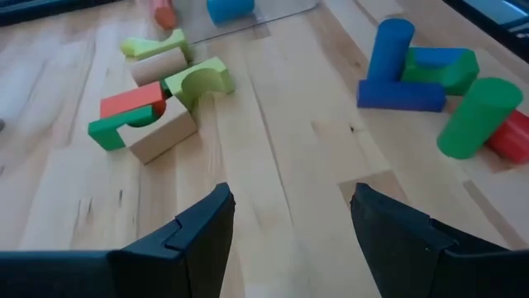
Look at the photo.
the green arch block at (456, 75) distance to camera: 24.5 cm
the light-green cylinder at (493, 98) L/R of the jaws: right
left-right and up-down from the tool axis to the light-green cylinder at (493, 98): 13.7 cm to the right, 2.9 cm up
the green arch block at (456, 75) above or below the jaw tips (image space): above
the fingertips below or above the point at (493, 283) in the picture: above
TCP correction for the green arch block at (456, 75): 16.5 cm to the right, 3.8 cm up
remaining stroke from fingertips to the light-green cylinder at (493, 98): 7.8 cm
